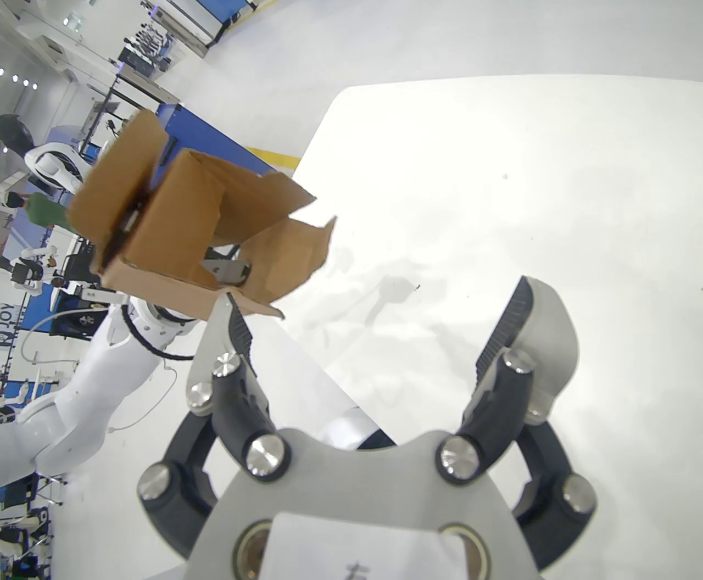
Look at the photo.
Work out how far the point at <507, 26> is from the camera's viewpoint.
48.9 inches
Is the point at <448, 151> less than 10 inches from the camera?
no
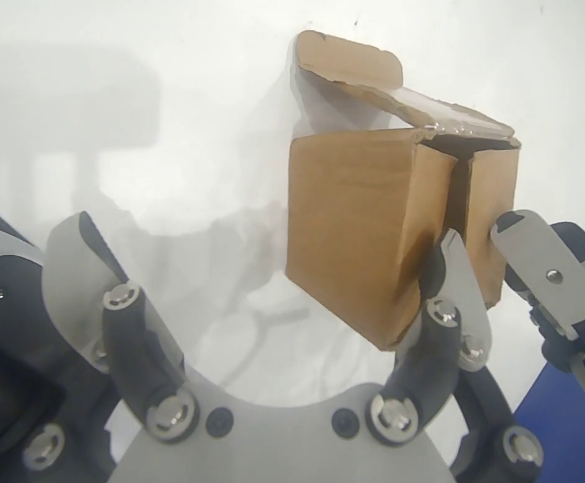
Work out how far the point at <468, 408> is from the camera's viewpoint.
3.2 inches
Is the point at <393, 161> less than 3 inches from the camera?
no
